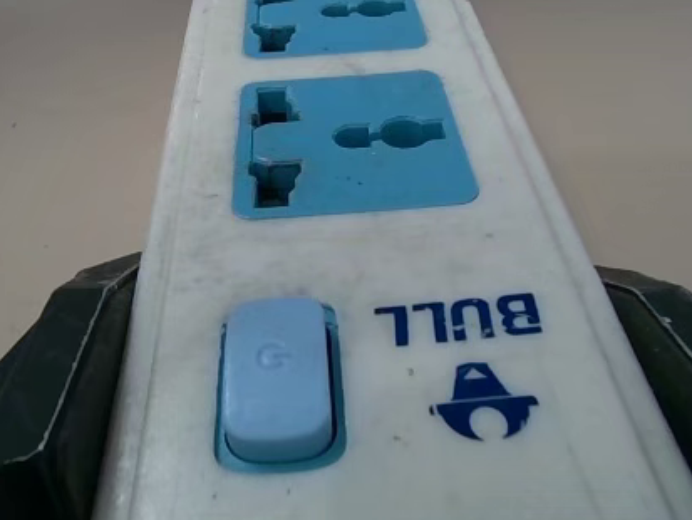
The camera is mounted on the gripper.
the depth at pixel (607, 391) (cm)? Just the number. 6.8
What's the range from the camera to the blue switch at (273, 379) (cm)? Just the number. 6.6
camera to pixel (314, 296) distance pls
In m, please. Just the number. 0.075
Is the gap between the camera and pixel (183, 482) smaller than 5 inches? yes
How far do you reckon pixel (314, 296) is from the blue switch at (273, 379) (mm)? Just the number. 13
